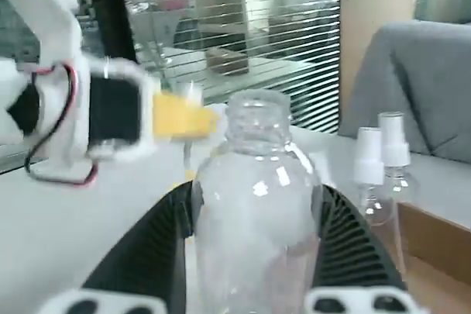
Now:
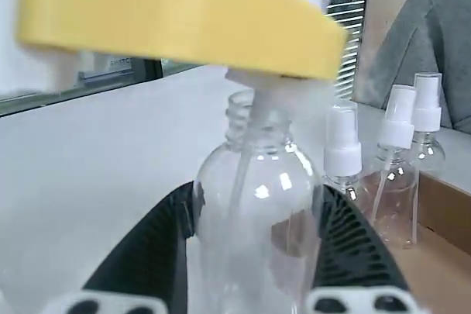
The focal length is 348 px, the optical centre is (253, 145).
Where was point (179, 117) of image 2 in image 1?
[168, 167]
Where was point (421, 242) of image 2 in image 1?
[410, 271]
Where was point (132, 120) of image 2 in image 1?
[123, 174]
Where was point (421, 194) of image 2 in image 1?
[402, 223]
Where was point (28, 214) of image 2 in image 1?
[24, 279]
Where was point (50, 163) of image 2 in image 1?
[44, 226]
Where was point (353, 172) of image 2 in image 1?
hidden
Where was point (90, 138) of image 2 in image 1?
[82, 196]
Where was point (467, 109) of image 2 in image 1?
[439, 137]
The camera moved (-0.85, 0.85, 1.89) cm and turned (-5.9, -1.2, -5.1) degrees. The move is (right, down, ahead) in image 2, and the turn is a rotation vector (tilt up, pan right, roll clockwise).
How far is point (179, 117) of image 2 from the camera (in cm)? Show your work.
Same point in image 1: (168, 167)
Lens distortion: small
With the camera's turn undone = (168, 167) rotated by (5.9, 1.2, 5.1) degrees = (176, 124)
Disparity in y = 124 - 117 = 7 px, too small to triangulate
Depth ≈ 54.7 cm
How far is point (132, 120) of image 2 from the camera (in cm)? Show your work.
Same point in image 1: (123, 174)
Lens distortion: small
With the camera's turn undone = (123, 174) rotated by (5.9, 1.2, 5.1) degrees = (131, 127)
Disparity in y = 127 - 120 = 7 px, too small to triangulate
Depth ≈ 52.8 cm
